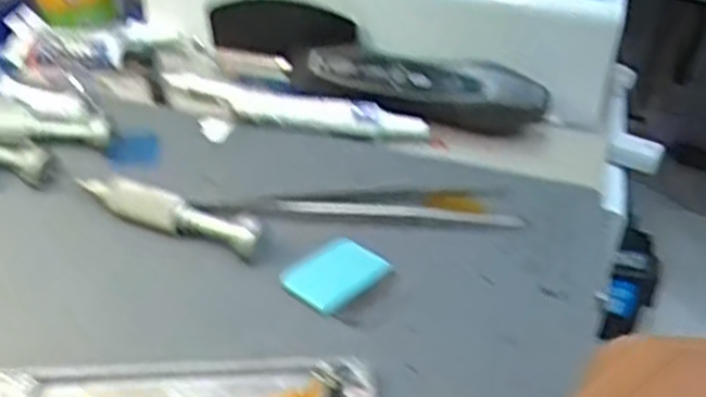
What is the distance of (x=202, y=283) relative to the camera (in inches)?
12.71

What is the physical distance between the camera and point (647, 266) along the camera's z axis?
1424 mm

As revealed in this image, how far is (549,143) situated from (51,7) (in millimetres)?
329

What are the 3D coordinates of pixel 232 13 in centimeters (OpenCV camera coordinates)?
(-7.1, -11.0, 48.2)

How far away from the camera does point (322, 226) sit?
1.151ft

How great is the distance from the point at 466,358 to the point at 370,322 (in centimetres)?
3.8

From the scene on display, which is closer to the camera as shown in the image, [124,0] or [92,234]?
[92,234]

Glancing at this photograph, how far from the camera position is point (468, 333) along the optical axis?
1.013 feet

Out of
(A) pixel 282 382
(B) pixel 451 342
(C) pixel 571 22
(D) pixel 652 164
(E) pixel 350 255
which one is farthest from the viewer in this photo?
(D) pixel 652 164

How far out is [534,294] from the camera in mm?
326

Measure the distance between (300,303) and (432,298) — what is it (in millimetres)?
52

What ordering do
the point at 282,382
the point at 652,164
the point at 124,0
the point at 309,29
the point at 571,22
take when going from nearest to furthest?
1. the point at 282,382
2. the point at 571,22
3. the point at 309,29
4. the point at 124,0
5. the point at 652,164

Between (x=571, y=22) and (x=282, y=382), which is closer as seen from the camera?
(x=282, y=382)

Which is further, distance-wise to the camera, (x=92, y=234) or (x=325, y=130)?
(x=325, y=130)

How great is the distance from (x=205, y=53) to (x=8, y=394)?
29.2 cm

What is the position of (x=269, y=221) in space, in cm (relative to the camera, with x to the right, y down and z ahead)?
(-3.6, 1.0, 35.1)

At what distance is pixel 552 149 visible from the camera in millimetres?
461

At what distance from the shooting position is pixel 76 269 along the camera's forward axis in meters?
0.339

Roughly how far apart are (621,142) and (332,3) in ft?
1.801

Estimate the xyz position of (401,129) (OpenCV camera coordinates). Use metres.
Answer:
(0.026, -0.037, 0.428)

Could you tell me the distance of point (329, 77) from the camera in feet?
1.479

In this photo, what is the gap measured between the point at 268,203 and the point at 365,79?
112 millimetres

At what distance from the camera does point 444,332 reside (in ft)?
1.006
